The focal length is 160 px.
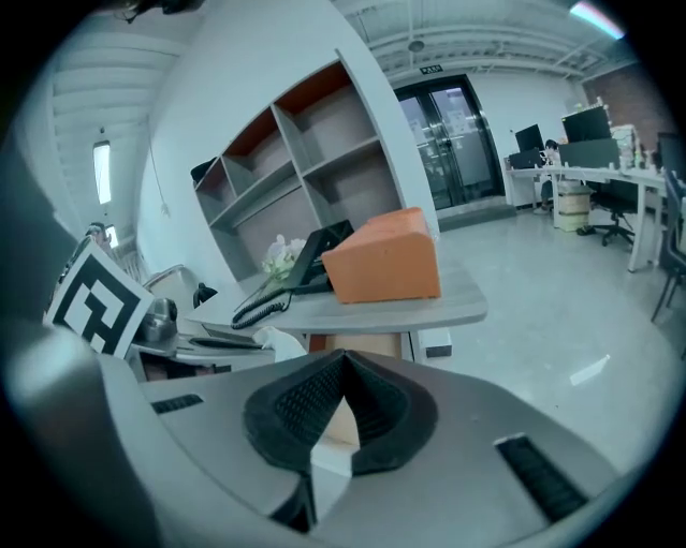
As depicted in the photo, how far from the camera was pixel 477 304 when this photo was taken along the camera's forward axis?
143 mm

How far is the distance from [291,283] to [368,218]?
1.249ft

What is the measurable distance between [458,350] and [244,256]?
133.0 centimetres

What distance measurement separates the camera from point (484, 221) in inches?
81.13

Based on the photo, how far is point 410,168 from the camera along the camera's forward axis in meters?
0.437

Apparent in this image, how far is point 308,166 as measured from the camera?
0.483 metres

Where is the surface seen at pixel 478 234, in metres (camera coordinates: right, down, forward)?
(1.937, -0.556, 1.852)

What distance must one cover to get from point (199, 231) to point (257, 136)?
87.2cm

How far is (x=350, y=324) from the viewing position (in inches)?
7.80

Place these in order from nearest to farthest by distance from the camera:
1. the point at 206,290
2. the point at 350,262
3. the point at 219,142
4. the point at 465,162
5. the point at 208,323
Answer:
the point at 350,262 < the point at 208,323 < the point at 219,142 < the point at 206,290 < the point at 465,162

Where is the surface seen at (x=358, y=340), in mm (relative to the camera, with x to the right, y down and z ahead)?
(32, 141, 324)

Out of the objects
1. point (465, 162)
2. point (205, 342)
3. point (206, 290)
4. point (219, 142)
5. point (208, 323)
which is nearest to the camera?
point (205, 342)

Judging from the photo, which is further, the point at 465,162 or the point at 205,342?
the point at 465,162

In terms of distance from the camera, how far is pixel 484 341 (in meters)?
0.700

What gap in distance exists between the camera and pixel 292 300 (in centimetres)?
31.6

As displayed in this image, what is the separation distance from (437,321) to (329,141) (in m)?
0.622

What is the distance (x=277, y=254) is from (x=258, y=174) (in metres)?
0.427

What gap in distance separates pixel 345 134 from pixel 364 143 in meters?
0.172

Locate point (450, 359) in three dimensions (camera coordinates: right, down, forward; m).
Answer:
(0.582, 0.472, 0.721)

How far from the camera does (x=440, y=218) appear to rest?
2539mm

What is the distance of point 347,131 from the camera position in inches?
16.94

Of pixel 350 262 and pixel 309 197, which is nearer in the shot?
pixel 350 262

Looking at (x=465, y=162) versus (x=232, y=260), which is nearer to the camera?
(x=232, y=260)
